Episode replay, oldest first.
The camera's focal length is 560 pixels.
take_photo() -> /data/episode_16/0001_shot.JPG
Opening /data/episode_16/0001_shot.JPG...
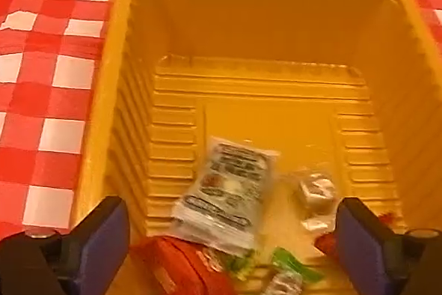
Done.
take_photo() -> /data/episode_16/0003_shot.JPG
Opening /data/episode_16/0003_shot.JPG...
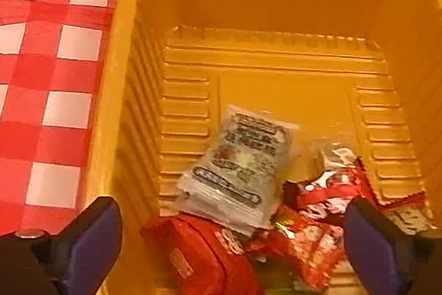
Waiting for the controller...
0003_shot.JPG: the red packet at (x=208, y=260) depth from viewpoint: 242 mm.
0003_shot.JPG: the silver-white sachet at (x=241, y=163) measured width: 42 mm.
